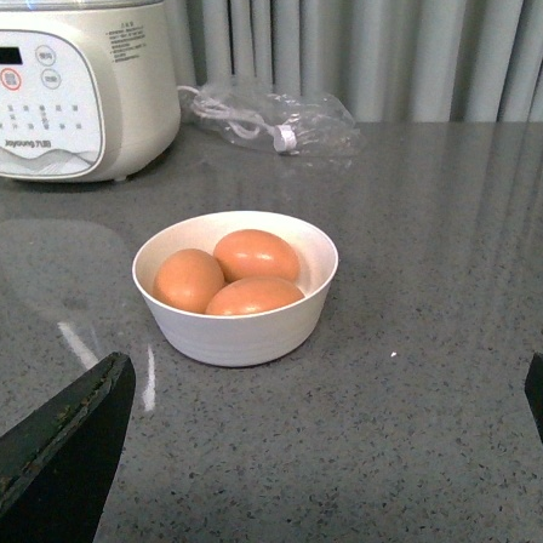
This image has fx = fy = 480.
In this image, the white bowl at pixel column 235, row 325 sits on the gripper's left.
The image puts the white bowl at pixel column 235, row 325 at a depth of 0.24 m.
